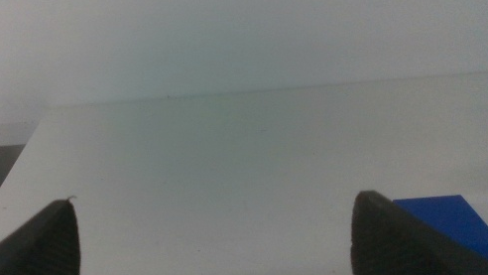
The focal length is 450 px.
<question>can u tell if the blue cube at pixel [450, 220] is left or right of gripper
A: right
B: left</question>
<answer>A</answer>
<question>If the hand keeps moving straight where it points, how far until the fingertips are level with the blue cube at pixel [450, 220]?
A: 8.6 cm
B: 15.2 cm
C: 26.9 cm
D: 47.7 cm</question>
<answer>B</answer>
